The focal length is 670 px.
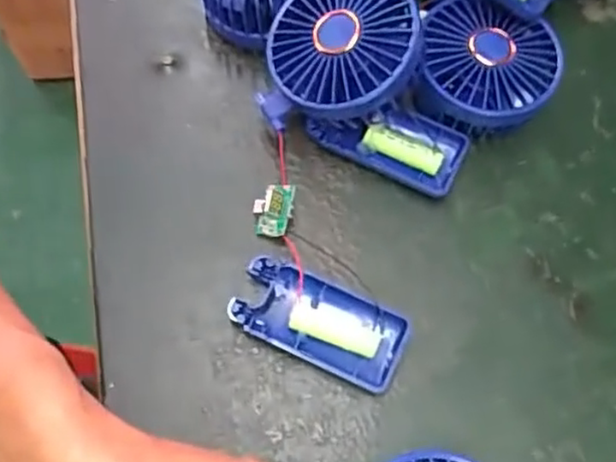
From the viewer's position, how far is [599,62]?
0.450 metres

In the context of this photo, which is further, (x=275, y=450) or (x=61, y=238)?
(x=61, y=238)

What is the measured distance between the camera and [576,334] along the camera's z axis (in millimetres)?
377

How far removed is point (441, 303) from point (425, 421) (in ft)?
0.218

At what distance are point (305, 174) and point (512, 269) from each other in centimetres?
13.4

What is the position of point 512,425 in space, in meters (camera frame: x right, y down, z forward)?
(0.109, 0.104, 0.358)

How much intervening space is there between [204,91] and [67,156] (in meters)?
0.841

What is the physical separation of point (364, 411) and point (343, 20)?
213 mm

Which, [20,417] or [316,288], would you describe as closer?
[20,417]

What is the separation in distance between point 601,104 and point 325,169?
0.189 meters

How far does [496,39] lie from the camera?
39.8 cm

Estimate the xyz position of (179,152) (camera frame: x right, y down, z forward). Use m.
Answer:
(-0.081, -0.049, 0.421)

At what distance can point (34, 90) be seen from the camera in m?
1.264

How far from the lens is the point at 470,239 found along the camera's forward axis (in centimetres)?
39.5

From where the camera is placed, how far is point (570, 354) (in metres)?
0.372

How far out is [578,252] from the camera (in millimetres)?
395

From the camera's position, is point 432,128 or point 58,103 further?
point 58,103

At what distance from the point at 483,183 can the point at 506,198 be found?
16mm

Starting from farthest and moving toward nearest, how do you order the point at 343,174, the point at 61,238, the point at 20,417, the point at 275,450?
the point at 61,238, the point at 343,174, the point at 275,450, the point at 20,417

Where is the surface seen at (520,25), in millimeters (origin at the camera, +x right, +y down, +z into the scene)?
(129, -125, 405)

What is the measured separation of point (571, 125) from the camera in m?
0.427

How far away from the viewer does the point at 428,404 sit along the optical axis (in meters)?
0.360

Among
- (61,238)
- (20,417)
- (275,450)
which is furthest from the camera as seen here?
(61,238)
